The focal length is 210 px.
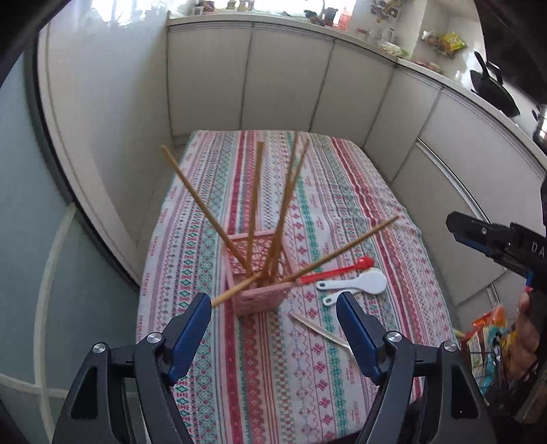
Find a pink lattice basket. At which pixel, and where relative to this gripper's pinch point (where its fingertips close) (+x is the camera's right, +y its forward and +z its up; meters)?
(255,273), offset (-0.024, 0.129, -0.007)

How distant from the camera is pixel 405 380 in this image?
0.05m

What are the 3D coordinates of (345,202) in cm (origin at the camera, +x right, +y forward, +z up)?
(17.4, 48.8, 9.2)

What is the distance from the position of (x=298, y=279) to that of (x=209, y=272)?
0.16m

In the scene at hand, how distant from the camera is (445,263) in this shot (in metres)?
0.69

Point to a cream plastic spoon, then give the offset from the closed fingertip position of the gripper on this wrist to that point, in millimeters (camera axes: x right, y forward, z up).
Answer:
(317, 329), offset (64, 163, -100)

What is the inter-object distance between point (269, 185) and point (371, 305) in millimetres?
333

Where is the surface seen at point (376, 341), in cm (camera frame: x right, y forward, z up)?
(4.2, 7.2, -4.2)

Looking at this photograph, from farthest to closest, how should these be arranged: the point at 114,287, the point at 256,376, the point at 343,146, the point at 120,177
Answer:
the point at 343,146 → the point at 120,177 → the point at 114,287 → the point at 256,376

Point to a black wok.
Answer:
(496, 92)

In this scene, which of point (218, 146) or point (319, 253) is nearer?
point (319, 253)

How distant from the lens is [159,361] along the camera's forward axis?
0.206 feet

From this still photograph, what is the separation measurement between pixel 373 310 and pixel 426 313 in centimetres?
14.4

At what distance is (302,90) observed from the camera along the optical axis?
89.8 cm

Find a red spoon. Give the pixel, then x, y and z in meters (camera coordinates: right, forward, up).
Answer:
(337, 273), at (0.111, 0.358, -0.060)

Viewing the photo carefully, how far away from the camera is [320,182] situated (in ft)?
1.70

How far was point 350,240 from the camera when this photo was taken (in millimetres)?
412

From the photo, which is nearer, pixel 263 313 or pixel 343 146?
pixel 263 313

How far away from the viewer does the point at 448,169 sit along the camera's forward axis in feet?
2.06

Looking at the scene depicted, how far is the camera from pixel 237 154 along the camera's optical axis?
1.742 feet

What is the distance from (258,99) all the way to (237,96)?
11.3 centimetres

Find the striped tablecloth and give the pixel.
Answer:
(308, 191)
